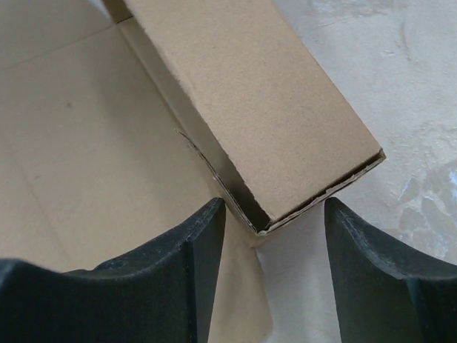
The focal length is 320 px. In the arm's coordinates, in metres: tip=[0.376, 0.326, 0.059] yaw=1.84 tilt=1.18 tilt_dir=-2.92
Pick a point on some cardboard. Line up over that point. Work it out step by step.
Cardboard: pixel (276, 132)
Going straight down, the gripper lands at: (273, 203)
Offset right in the image ≈ -0.002 m
Offset up in the image ≈ 0.017 m
Image right, in the arm's axes = (cos(yaw), sin(yaw)) = (cos(1.84), sin(1.84)) = (-0.266, 0.964)
Image up, in the arm's axes = (-sin(yaw), cos(yaw)) = (-0.964, -0.266)
Move = offset right × image right + offset up × image up = -0.002 × (-0.266, 0.964) + 0.017 × (-0.964, -0.266) = (-0.016, -0.006) m
Target = tip + move = (0.376, 0.326) + (-0.016, -0.006) = (0.360, 0.320) m
Distance to move = √((-0.016)² + (-0.006)²) = 0.017 m
Already lined up (within 0.02 m)? 0.017 < 0.02, so yes
